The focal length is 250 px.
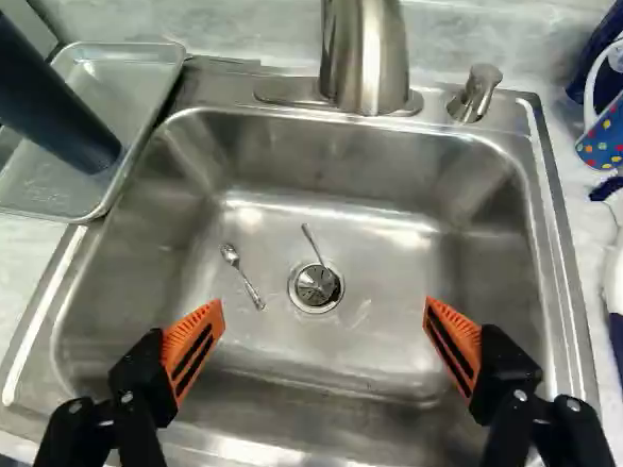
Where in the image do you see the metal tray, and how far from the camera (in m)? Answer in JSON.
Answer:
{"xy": [125, 93], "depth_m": 0.438}

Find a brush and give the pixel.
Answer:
(622,289)

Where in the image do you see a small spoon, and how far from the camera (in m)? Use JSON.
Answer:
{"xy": [242, 277], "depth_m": 0.516}

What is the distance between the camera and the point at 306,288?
1.661 ft

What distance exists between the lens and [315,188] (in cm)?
52.0

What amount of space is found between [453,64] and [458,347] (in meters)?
0.448

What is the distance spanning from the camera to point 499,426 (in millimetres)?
87

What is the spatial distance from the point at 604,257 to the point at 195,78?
2.040ft

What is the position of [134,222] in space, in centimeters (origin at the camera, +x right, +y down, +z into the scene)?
(-26.0, -1.5, 38.5)

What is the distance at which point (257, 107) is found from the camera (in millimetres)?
405

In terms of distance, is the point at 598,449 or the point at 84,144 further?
the point at 84,144

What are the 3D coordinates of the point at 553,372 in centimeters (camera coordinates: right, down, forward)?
(23.9, 13.8, 23.1)

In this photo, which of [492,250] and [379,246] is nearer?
[492,250]

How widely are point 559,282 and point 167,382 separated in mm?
371

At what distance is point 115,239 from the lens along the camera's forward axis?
1.173 feet

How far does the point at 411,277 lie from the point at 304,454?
359mm

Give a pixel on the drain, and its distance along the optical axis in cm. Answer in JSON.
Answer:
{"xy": [316, 287], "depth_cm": 50.6}

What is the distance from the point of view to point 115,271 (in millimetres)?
363

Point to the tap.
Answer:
(365, 50)

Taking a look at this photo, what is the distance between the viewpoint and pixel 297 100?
39.6 cm

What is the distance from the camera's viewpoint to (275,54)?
1.449 feet

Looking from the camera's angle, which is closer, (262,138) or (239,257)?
(262,138)
